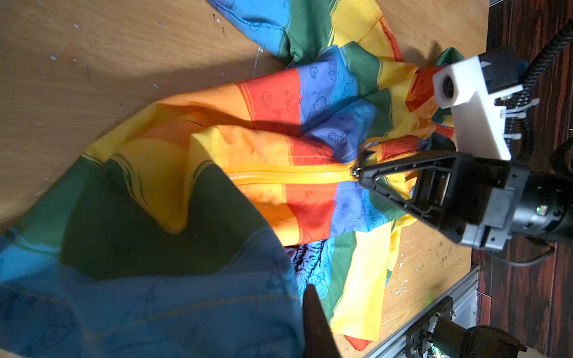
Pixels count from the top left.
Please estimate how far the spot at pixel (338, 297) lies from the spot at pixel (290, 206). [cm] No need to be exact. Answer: About 13 cm.
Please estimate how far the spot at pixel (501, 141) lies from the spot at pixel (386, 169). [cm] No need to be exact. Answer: About 9 cm.
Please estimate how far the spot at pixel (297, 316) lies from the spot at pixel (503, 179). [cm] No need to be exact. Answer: About 17 cm.
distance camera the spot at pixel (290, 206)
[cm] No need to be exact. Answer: About 18 cm.
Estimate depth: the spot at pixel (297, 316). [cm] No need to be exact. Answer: About 6 cm.
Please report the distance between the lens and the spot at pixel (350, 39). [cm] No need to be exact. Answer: About 26 cm.
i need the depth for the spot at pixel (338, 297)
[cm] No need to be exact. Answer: About 24 cm.
